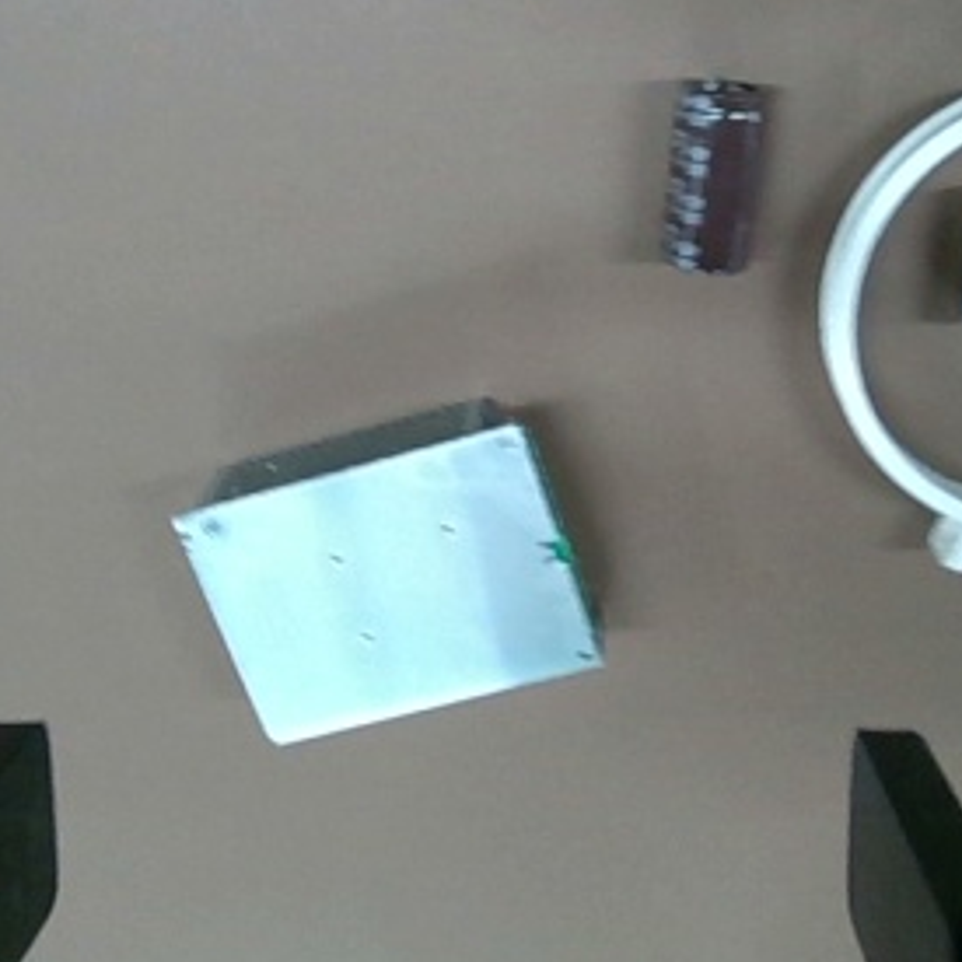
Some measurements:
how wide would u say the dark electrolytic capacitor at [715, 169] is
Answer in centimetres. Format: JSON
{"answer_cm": 3.1}
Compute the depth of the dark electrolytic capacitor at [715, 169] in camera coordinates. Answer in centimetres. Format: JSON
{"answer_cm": 44.3}
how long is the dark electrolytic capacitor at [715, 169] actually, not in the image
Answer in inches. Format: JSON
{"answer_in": 2.4}
